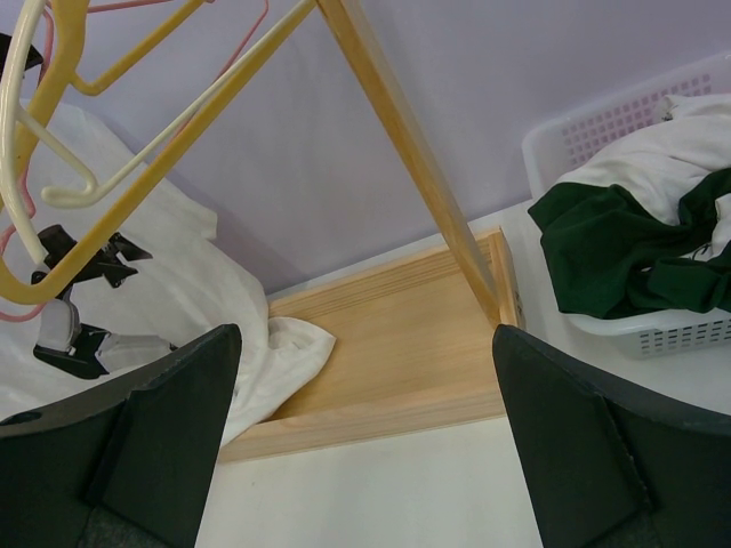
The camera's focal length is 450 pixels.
Measured in 3D, the distance from point 659,135 to point 458,496 is 15 inches.
Depth-wise, of point 231,114 and point 659,135, the nearer is point 659,135.
Seen from the camera, point 458,496 lies at a depth of 16 inches.
The range from the camera to point 283,387 is 23 inches.
Point 647,206 lies at roughly 15 inches from the camera.
By my estimate, point 527,512 is 15 inches from the camera.
In this image, the depth of point 406,324 is roughly 24 inches.
